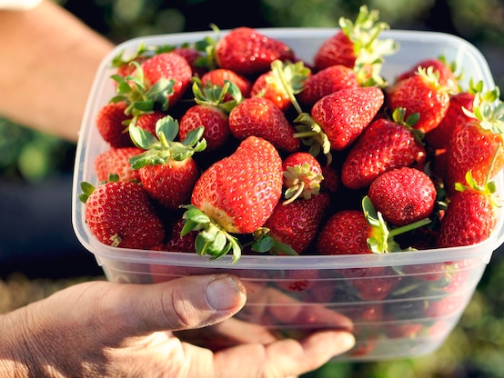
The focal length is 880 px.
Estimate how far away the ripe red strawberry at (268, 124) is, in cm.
38.2
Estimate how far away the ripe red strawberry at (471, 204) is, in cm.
37.3
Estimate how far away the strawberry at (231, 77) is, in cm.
41.6
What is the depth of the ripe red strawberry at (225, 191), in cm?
35.4
